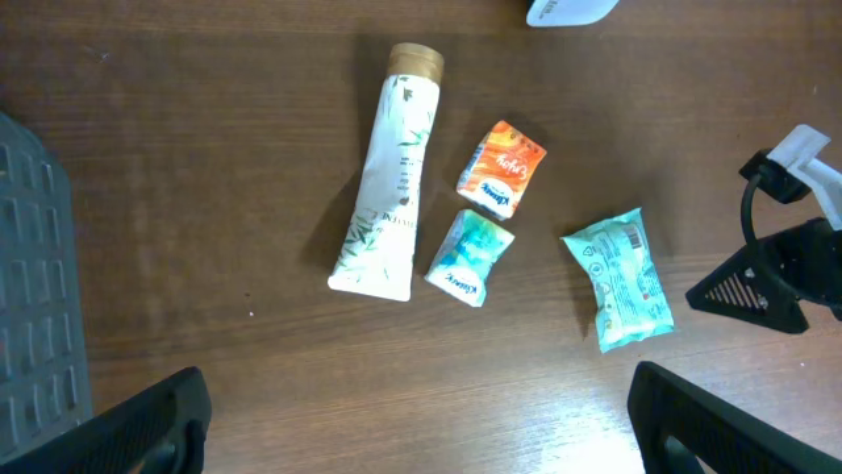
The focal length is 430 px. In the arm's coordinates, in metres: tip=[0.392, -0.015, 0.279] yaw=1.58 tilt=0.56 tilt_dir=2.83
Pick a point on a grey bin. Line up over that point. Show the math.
Grey bin: at (45, 386)
Where the gripper would land: (356, 300)
Error right in the picture ≈ -0.194 m
Error up in the picture ≈ -0.048 m
Picture right, in the arm's axes = (cos(yaw), sin(yaw)) = (cos(1.58), sin(1.58)) = (-0.009, 1.000)
Picture up, in the arm's axes = (-sin(yaw), cos(yaw)) = (-1.000, -0.009)
Move = error right * picture right + error up * picture up = -0.194 * (-0.009, 1.000) + (-0.048) * (-1.000, -0.009) = (0.050, -0.194) m
New position = tip + move = (0.392, -0.015) + (0.050, -0.194) = (0.442, -0.209) m
Length of the move = sqrt(0.050^2 + (-0.194)^2) = 0.200 m
Lined up before the move (within 0.02 m)? 0.200 >= 0.02, so no
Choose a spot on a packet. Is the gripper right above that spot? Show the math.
Packet: at (609, 248)
Where the gripper would land: (356, 300)
Error right in the picture ≈ 0.230 m
Error up in the picture ≈ 0.049 m
Picture right, in the arm's axes = (cos(yaw), sin(yaw)) = (cos(1.58), sin(1.58)) = (-0.009, 1.000)
Picture up, in the arm's axes = (-sin(yaw), cos(yaw)) = (-1.000, -0.009)
Move = error right * picture right + error up * picture up = 0.230 * (-0.009, 1.000) + 0.049 * (-1.000, -0.009) = (-0.051, 0.230) m
New position = tip + move = (0.392, -0.015) + (-0.051, 0.230) = (0.341, 0.215) m
Length of the move = sqrt((-0.051)^2 + 0.230^2) = 0.236 m
Lined up (within 0.02 m)? 0.236 >= 0.02, so no
